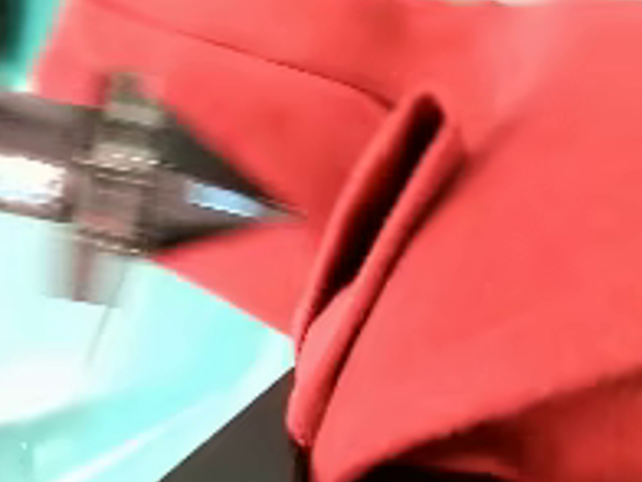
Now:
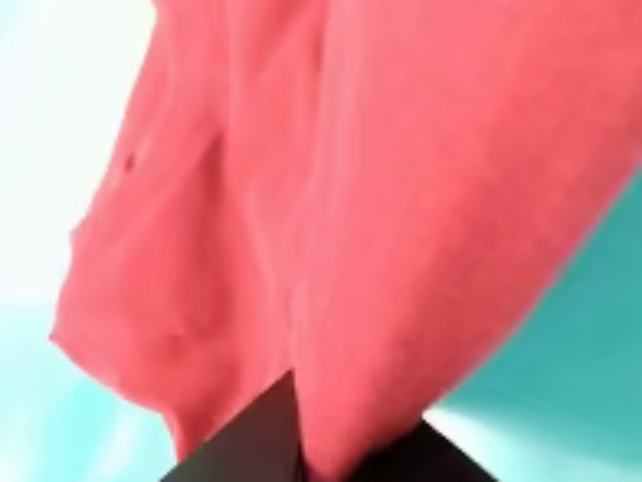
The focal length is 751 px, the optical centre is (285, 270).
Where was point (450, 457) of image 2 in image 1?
on the gripper
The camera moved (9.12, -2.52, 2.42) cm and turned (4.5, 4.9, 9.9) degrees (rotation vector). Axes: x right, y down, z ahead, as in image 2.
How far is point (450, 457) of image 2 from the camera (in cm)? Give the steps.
Match in image 1: it moves with the camera, so can't triangulate
Depth by eye ≈ 11.4 cm
